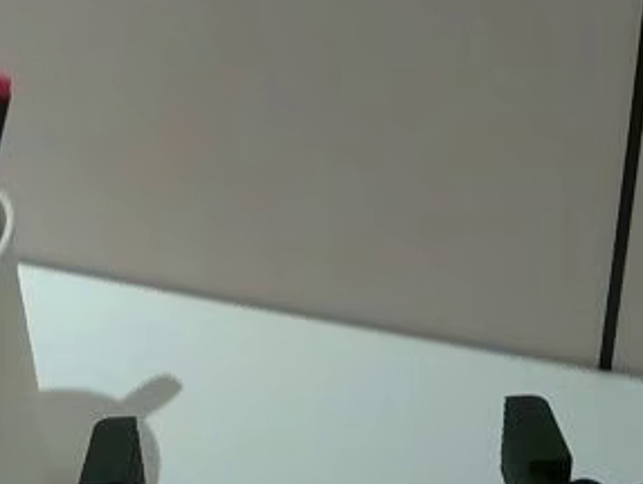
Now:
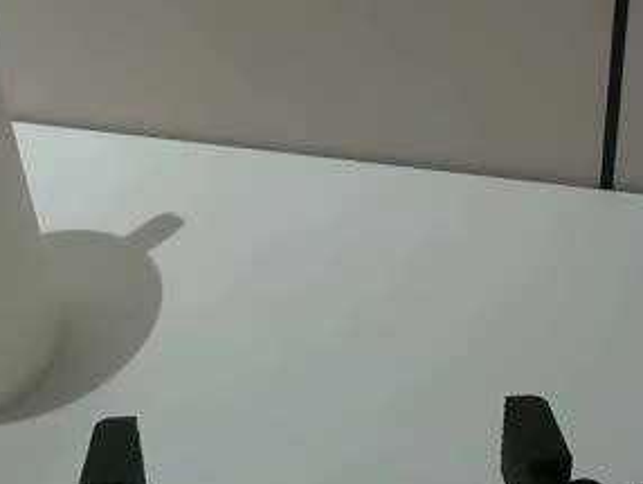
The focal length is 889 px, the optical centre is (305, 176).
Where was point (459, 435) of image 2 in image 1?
out of view
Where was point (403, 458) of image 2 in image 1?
out of view
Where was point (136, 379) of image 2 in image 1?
out of view
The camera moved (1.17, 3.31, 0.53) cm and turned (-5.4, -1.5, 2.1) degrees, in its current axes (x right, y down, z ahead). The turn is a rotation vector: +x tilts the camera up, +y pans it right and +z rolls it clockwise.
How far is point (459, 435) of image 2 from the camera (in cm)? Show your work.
Match in image 1: out of view, so can't triangulate
Estimated depth ≈ 26.9 cm
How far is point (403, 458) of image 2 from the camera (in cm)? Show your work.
Match in image 1: out of view, so can't triangulate
Estimated depth ≈ 26.7 cm
